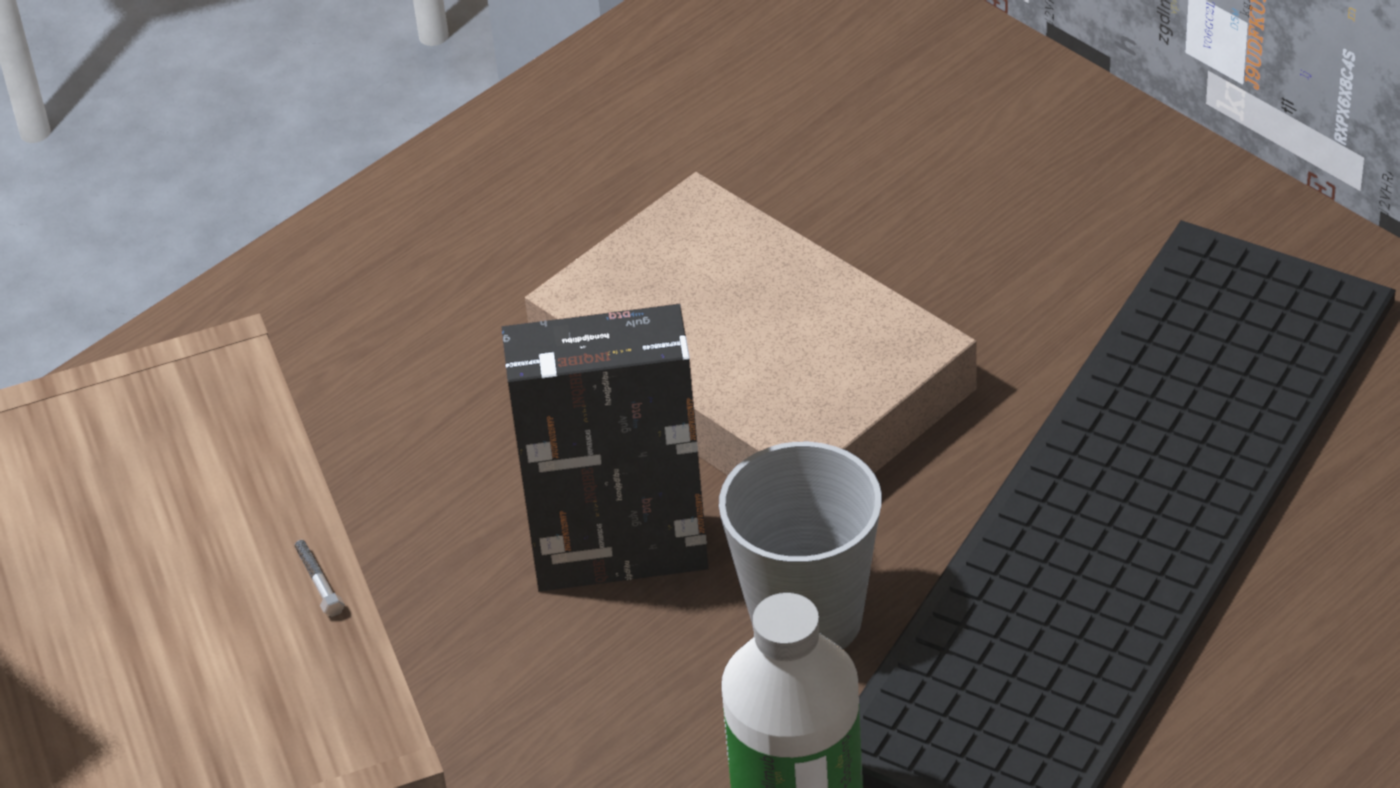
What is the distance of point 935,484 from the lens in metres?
1.777

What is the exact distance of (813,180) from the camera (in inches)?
76.90

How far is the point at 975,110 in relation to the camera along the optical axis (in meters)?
1.988

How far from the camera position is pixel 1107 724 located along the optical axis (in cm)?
163.5

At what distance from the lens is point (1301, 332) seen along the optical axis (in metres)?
1.816

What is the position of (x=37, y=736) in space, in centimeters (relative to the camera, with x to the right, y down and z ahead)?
(-25.5, 13.2, 127.4)

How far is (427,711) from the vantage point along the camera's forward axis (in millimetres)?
1689

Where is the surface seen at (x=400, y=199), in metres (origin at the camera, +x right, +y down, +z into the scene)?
(-0.178, -0.115, 1.964)

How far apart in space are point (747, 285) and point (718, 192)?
0.261 ft

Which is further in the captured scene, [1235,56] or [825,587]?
[1235,56]

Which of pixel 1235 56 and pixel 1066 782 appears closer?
pixel 1066 782

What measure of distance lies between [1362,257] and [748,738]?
21.46 inches

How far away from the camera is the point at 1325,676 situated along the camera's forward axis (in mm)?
1669

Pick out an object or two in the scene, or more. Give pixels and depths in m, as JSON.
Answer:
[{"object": "box", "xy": [772, 329], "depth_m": 1.812}]

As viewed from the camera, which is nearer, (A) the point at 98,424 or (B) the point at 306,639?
(B) the point at 306,639

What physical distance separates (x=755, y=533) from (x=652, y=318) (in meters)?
0.130

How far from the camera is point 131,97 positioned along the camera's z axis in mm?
3081

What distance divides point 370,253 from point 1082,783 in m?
0.565
